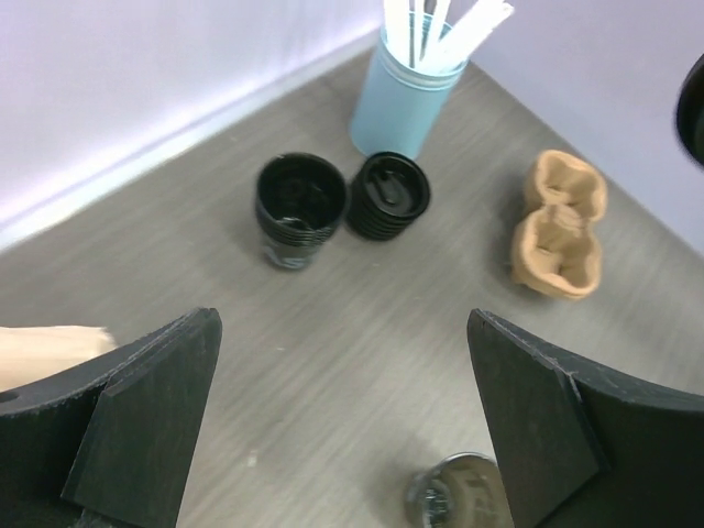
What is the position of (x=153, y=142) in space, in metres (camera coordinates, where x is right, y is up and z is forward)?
(-0.249, 0.154, 0.534)

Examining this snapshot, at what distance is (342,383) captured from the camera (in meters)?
0.46

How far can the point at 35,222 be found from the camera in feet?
1.52

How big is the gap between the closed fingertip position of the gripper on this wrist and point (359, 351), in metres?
0.34

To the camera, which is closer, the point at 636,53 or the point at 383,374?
the point at 383,374

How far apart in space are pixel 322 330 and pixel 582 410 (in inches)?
16.08

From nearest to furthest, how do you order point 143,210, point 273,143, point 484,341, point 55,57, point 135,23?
point 484,341
point 55,57
point 135,23
point 143,210
point 273,143

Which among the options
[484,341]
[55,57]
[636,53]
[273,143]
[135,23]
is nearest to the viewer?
[484,341]

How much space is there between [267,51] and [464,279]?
0.40 meters

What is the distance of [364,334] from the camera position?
19.20 inches

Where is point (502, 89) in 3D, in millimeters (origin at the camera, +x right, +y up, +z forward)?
(254, 301, 732)

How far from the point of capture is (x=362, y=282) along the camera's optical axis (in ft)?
1.69

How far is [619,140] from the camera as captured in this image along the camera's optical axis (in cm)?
68.9

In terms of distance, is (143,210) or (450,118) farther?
(450,118)

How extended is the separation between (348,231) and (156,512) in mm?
452

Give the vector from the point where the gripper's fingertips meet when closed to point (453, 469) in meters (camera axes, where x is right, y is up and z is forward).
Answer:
(0.096, -0.167, 0.244)

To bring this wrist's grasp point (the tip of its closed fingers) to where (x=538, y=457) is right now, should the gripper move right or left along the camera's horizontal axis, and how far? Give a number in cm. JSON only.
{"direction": "right", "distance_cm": 4.6}

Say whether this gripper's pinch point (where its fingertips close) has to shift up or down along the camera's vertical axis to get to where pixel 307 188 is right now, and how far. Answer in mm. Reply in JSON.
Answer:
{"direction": "up", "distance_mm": 100}

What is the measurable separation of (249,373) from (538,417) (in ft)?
1.25

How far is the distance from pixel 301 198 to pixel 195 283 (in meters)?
0.15

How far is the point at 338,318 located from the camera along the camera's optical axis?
19.24 inches

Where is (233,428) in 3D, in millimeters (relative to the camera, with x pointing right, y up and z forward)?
(-115, -157, 416)

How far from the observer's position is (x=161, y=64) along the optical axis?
46.4 centimetres

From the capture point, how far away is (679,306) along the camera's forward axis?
61.7 cm

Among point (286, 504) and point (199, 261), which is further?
point (199, 261)

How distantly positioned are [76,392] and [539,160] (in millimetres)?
609

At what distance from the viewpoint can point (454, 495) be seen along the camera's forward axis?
42.0 cm
